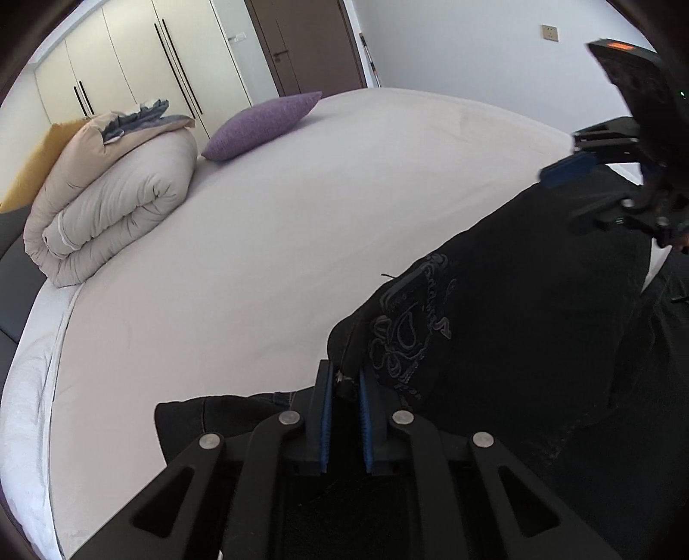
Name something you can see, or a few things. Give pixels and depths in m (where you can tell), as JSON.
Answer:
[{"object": "rolled grey duvet", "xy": [108, 203]}, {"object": "yellow pillow", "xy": [35, 168]}, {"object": "purple cushion", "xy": [263, 123], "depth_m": 0.693}, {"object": "brown door", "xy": [310, 43]}, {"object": "pants", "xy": [495, 323]}, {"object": "embroidered pocket", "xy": [401, 332]}]

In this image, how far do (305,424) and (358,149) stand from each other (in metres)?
0.569

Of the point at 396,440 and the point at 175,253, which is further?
the point at 175,253

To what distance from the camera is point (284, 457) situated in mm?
66

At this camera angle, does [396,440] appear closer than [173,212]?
Yes

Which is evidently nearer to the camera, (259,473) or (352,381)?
(259,473)

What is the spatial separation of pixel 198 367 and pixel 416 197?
366mm

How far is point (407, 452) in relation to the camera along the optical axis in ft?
0.226

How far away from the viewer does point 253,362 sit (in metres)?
0.261

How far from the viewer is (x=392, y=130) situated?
1.796 feet

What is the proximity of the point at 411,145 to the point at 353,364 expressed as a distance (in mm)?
513

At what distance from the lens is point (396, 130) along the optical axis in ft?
1.788

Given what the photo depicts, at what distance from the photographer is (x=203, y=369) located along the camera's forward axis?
27.0 cm

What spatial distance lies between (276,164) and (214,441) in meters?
0.644

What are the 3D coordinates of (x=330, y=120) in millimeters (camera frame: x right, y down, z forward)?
(-48, -585, 733)

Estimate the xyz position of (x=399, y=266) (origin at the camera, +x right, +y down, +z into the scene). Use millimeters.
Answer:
(60, -36, 289)

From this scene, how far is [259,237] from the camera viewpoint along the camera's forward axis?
39.5cm

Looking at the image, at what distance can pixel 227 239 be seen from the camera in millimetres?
422
